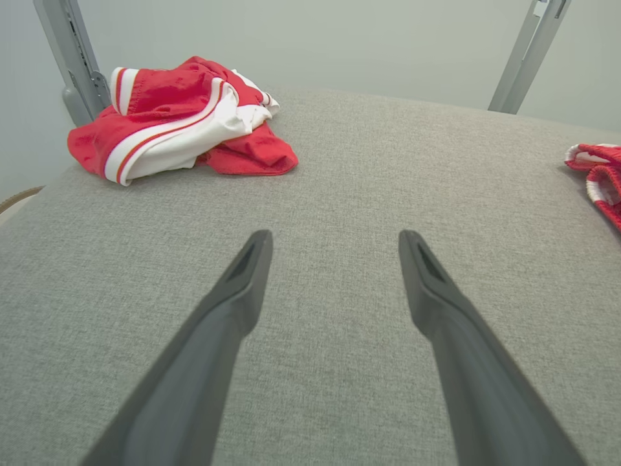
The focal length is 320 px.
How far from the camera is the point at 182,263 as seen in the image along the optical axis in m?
0.216

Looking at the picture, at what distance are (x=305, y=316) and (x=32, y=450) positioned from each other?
0.152 metres

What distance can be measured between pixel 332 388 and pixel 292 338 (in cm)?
3.5

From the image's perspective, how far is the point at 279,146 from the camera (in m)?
0.279

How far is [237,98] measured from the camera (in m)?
0.262

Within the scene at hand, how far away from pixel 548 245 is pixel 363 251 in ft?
0.483

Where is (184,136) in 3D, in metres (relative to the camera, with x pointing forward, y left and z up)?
(0.248, 0.098, 0.076)

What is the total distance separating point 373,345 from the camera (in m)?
0.185

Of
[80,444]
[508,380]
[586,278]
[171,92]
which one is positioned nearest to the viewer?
[508,380]

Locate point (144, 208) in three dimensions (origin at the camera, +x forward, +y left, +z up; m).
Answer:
(0.251, 0.129, 0.019)

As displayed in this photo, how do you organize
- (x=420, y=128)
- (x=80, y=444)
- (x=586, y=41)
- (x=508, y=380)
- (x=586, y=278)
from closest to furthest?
(x=508, y=380) < (x=80, y=444) < (x=586, y=278) < (x=420, y=128) < (x=586, y=41)

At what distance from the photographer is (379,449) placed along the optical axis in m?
0.158

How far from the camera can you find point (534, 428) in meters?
0.050

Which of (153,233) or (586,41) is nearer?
(153,233)

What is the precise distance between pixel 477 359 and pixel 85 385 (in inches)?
7.72

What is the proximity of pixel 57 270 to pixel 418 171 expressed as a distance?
0.965 ft

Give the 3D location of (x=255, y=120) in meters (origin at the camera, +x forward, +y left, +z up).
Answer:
(0.271, 0.047, 0.097)

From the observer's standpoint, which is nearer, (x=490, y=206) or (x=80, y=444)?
(x=80, y=444)

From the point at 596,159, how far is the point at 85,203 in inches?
17.93

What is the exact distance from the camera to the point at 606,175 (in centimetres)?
26.3

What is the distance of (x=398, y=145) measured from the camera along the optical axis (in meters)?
0.324

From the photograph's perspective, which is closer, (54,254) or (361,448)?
(361,448)

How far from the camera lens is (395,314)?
0.645ft
